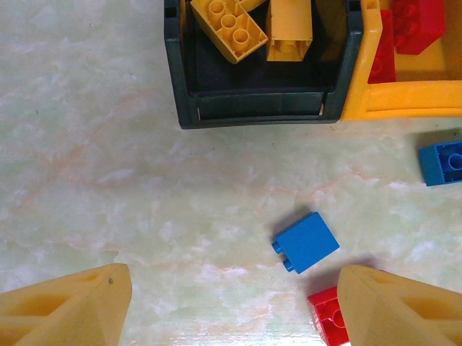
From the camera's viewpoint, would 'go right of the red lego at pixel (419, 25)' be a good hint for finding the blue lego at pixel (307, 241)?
No.

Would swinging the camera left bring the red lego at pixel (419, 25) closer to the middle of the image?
No.

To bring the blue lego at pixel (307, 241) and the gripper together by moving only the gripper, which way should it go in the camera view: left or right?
Right.

